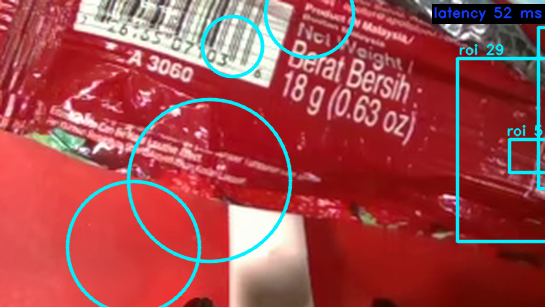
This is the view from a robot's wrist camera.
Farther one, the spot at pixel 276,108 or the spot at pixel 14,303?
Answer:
the spot at pixel 14,303
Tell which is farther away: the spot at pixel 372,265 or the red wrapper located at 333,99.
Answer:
the spot at pixel 372,265
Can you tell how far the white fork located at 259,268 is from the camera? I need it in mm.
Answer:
approximately 113 millimeters
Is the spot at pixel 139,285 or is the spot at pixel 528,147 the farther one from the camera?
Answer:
the spot at pixel 139,285
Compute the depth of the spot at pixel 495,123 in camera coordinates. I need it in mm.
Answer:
approximately 99 millimeters
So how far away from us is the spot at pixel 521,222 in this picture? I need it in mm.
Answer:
approximately 104 millimeters
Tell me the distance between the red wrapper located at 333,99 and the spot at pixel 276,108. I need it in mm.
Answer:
approximately 9 millimeters
